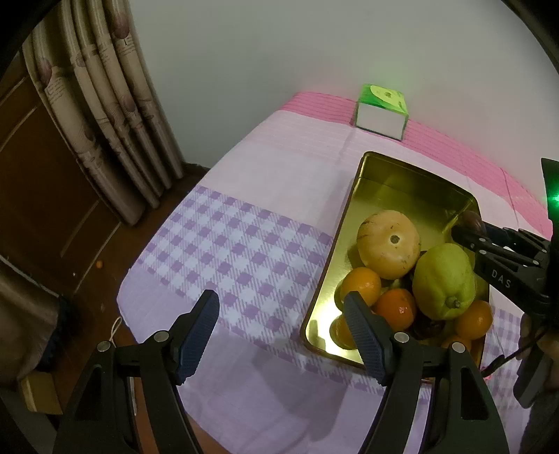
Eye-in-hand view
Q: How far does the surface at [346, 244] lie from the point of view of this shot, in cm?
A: 22
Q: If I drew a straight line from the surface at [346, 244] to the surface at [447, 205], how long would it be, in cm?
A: 17
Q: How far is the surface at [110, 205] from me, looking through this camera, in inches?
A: 29
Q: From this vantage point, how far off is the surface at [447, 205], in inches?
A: 9
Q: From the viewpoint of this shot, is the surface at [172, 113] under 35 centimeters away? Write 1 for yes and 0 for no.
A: 0
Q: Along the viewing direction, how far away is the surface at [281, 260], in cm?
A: 22
